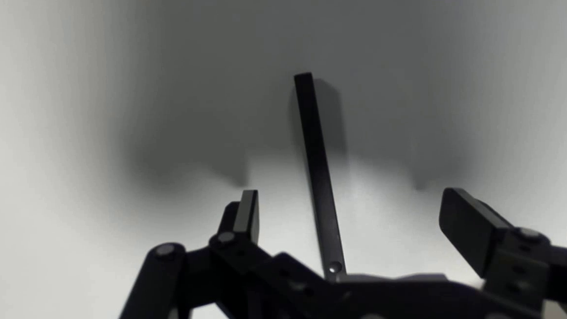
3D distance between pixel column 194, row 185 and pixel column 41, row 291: 0.121m
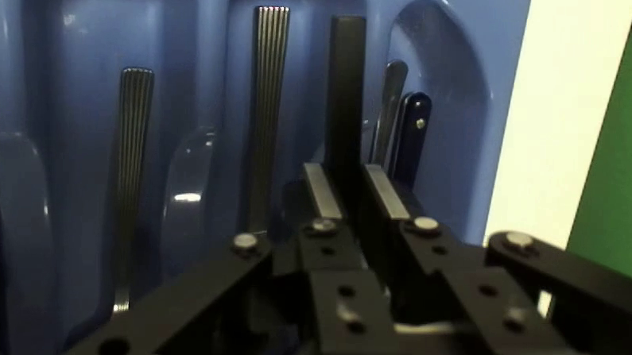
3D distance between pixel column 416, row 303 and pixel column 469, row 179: 0.153m
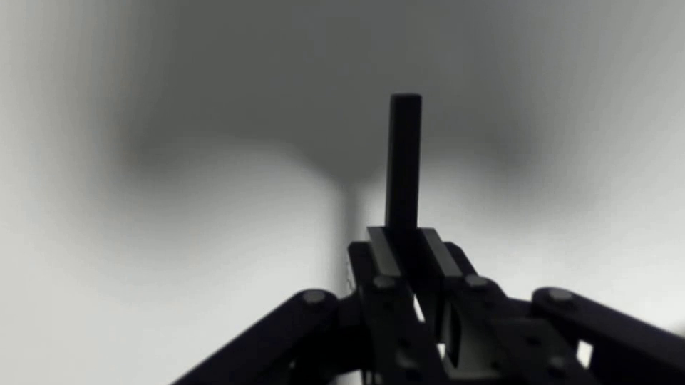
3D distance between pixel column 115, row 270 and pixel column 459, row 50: 0.193m
